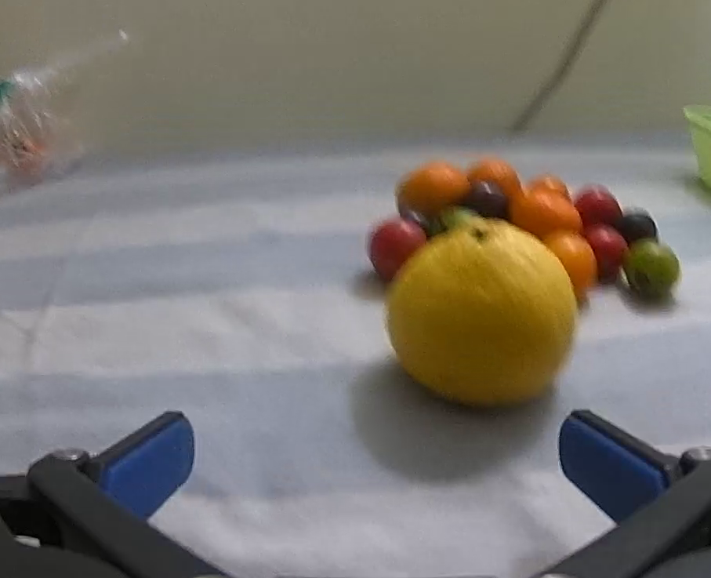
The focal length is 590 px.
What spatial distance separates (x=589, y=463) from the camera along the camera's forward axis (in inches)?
4.66

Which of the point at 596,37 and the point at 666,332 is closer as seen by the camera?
the point at 666,332

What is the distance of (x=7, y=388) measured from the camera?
0.211 metres

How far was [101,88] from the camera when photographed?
0.492 meters

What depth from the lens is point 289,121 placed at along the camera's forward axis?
53.9 centimetres

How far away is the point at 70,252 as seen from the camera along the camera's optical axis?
32.2 centimetres

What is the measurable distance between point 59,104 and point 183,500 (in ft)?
1.503

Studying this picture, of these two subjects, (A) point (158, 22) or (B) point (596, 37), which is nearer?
(A) point (158, 22)

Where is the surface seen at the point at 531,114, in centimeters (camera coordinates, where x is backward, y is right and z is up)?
(-56.6, 18.1, 18.1)

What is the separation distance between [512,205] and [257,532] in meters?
0.205

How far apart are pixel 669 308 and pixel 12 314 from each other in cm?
32.2

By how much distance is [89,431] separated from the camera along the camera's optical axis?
19.1 centimetres

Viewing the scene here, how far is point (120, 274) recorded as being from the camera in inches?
11.57

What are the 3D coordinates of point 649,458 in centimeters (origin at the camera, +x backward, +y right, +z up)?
(-9.7, 5.5, -3.2)

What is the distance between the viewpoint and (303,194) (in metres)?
0.388

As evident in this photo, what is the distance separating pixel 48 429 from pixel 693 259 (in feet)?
1.062

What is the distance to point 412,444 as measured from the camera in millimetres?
185

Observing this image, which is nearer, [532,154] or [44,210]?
[44,210]

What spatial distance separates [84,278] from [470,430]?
220 mm

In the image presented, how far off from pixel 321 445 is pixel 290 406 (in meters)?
0.023

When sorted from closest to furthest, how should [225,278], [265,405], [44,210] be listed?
[265,405]
[225,278]
[44,210]

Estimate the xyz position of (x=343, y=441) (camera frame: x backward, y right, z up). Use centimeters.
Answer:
(-18.7, -0.4, -5.0)

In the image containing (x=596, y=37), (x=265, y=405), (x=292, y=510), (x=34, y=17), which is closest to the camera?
(x=292, y=510)
